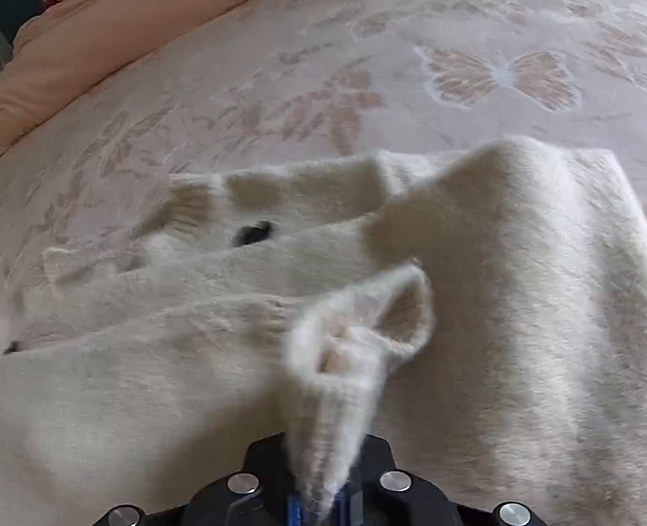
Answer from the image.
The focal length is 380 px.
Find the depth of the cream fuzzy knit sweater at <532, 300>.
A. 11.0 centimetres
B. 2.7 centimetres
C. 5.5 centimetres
A

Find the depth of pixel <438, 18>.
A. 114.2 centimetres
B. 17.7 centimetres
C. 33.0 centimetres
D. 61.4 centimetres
C

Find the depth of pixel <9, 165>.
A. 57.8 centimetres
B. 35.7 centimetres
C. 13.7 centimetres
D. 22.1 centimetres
A

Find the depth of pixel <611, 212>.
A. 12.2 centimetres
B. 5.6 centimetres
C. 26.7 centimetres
A

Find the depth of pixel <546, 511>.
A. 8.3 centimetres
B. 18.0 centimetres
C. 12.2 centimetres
A

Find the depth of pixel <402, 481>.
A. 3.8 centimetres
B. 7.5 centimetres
B

